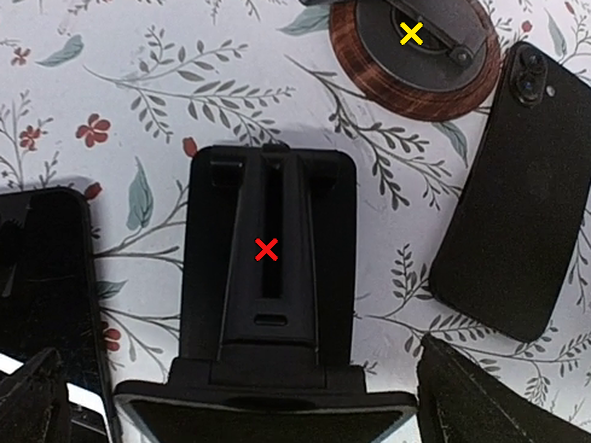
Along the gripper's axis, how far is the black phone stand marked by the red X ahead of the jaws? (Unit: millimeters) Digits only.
37

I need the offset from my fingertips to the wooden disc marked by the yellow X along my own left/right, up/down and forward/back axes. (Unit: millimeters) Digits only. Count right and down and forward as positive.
+81, -68, +122

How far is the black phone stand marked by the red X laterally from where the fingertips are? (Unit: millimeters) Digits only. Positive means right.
+8

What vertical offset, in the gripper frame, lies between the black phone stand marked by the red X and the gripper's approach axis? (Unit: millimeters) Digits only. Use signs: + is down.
-11

